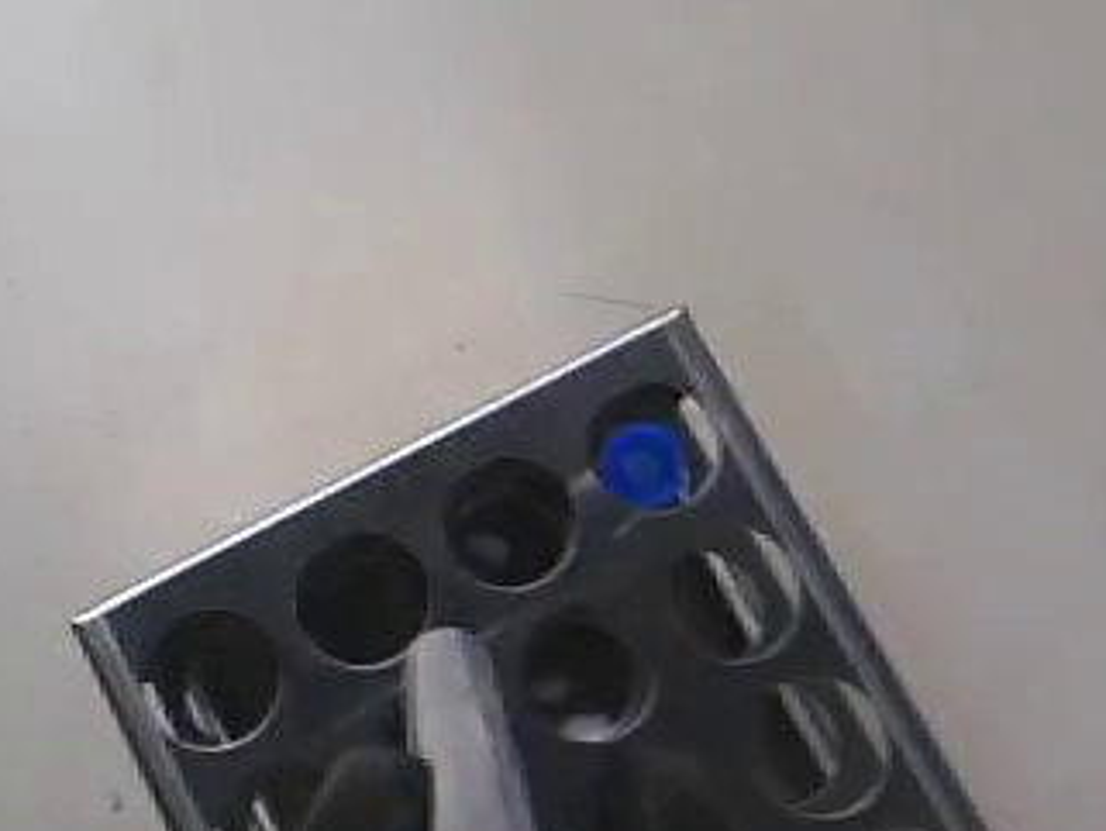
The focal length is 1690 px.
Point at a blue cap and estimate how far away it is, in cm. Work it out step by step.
Position in the image: (642, 456)
Edges: (597, 465), (687, 465)
Apparent size = 687 − 597 = 90 px
Actual size ≈ 1.4 cm
Distance from the camera = focal length × actual size ÷ apparent size = 1690 × 1.4 ÷ 90 = 26.3 cm
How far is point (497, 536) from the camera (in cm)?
26.9
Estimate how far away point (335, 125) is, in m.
0.371
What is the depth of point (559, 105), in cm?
37.2
